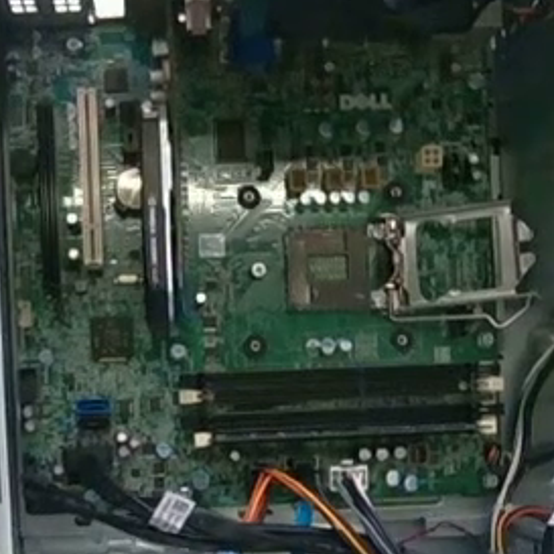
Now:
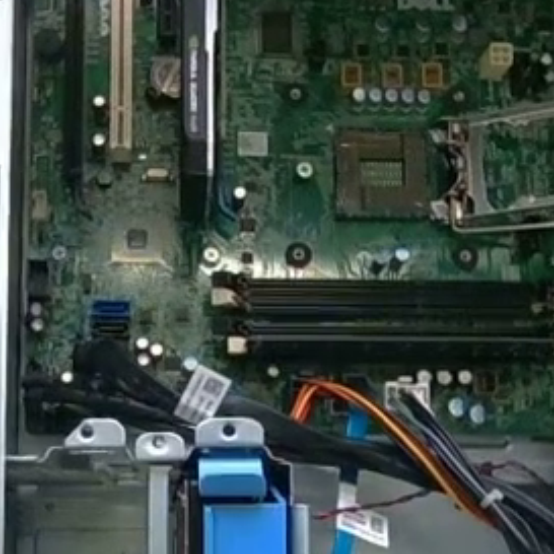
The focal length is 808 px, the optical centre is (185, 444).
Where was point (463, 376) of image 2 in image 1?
[399, 452]
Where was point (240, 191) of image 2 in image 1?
[201, 295]
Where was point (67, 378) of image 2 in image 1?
[59, 472]
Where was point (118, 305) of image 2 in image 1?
[99, 402]
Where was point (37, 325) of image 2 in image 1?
[30, 426]
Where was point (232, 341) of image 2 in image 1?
[198, 436]
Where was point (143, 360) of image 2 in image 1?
[123, 452]
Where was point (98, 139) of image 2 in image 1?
[73, 252]
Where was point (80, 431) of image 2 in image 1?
out of view
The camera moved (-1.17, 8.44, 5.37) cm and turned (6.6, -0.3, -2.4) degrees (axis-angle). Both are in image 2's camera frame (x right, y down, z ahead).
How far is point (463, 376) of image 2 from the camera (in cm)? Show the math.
In image 1: (399, 452)
Lens distortion: small
With the camera's turn undone = (399, 452) rotated by (-6.6, 0.3, 2.4) degrees = (403, 555)
Shift in y = 555 - 376 = 179 px
Pixels from centre = 555 - 444 = 111 px
Depth = (focal length × move down - pixels from centre × move ahead) / shift = (808 × 8.44 - 111 × 5.37) / 179 = (6819.52 - 596.07) / 179 = 6223.45 / 179 = 34.8 cm
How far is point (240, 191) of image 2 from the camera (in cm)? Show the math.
In image 1: (201, 295)
Lens distortion: small
With the camera's turn undone = (201, 295) rotated by (-6.6, 0.3, 2.4) degrees = (209, 390)
Shift in y = 390 - 191 = 199 px
Pixels from centre = 390 - 444 = -54 px
Depth = (focal length × move down - pixels from centre × move ahead) / shift = (808 × 8.44 - (-54) × 5.37) / 199 = (6819.52 - (-289.98)) / 199 = 7109.5 / 199 = 35.7 cm
